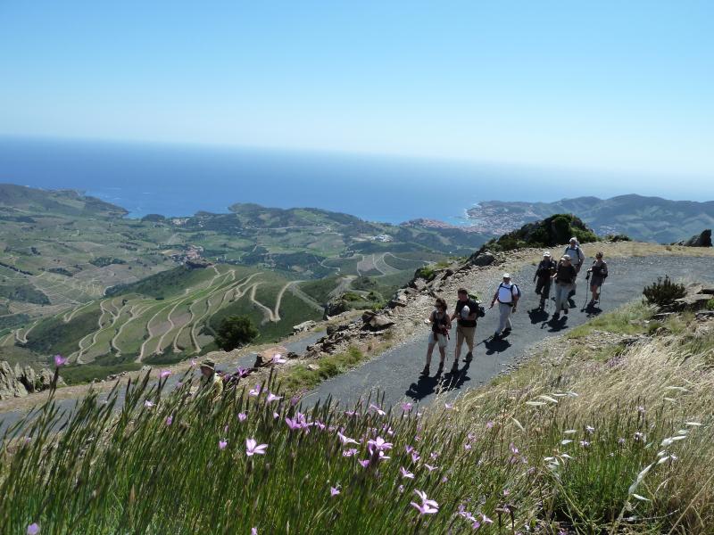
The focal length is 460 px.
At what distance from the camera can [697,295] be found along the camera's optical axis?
15.1 metres

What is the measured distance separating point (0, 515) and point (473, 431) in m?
3.04

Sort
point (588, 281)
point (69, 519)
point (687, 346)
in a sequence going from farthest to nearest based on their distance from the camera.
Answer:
point (588, 281) → point (687, 346) → point (69, 519)

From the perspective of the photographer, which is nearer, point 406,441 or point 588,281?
point 406,441

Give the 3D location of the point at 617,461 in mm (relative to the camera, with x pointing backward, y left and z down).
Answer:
(-3094, -1761, 1314)

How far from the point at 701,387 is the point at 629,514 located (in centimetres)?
197

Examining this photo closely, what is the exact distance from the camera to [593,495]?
3.03 meters

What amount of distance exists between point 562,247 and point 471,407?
96.1 feet

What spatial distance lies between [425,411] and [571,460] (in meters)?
1.22

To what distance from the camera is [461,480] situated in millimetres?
2604

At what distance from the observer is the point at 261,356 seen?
15828 millimetres

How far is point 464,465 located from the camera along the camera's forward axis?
2.64 metres

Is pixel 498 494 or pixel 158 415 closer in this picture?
pixel 158 415

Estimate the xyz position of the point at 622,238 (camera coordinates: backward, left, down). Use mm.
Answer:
(-36812, -21388, -2337)

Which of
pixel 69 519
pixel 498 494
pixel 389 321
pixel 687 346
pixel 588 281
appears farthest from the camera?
pixel 588 281

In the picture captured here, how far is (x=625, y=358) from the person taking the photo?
6051mm

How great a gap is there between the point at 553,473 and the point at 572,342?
12.4 metres

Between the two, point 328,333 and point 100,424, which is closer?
point 100,424

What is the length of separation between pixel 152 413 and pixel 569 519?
288 cm

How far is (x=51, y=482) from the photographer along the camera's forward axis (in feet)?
4.96

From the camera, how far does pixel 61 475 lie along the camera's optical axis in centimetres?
150

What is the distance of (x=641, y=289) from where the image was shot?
70.8 feet

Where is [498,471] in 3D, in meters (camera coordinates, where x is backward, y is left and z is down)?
(-2.95, -0.91, 1.32)
